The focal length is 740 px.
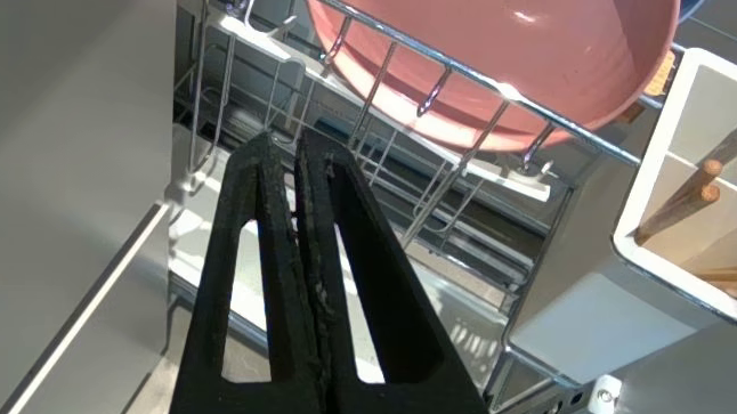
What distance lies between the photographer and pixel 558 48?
467mm

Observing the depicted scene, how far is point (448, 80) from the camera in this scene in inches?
18.92

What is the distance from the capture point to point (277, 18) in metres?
0.531

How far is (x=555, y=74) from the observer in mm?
471

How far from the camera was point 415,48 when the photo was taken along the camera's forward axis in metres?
0.447

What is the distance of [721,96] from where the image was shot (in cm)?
48.0

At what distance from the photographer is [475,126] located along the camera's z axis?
49.4 centimetres
